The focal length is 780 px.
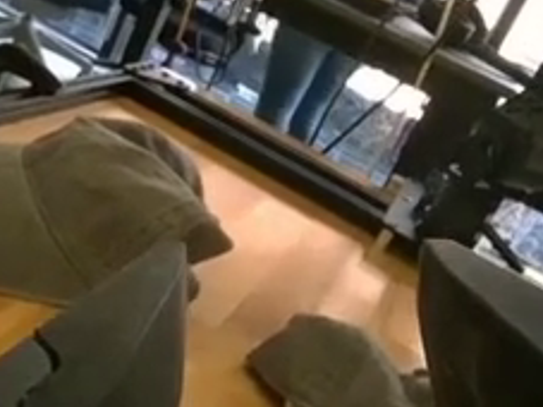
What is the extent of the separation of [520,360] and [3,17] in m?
3.87

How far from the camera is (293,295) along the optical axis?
1.962ft

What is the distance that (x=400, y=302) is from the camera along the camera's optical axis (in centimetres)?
68.3

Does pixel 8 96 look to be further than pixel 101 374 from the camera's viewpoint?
Yes

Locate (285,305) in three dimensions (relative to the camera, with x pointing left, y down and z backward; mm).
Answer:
(-9, 74, -580)

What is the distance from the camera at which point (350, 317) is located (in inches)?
24.14

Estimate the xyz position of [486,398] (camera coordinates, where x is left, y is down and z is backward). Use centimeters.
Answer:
(-2.2, 2.0, -8.5)

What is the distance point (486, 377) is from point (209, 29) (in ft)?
8.40

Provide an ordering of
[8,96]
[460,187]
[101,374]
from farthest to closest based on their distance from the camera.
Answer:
[460,187] > [8,96] > [101,374]

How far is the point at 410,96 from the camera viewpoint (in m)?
1.29

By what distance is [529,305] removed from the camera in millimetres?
84

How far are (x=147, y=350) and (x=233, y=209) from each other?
614mm

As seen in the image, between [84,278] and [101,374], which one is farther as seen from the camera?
[84,278]

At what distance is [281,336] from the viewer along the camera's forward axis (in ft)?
1.65

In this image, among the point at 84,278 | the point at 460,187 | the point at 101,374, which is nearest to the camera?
the point at 101,374

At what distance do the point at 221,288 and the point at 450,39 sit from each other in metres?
0.86

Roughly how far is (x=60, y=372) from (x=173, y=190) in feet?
1.33

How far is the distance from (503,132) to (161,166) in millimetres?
381

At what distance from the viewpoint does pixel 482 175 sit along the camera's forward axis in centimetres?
74.9

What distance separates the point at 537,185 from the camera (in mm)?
729

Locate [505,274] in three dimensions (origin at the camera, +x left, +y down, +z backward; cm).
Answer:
(-2.7, 0.8, -9.3)

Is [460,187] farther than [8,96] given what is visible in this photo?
Yes

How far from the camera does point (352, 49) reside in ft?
4.08
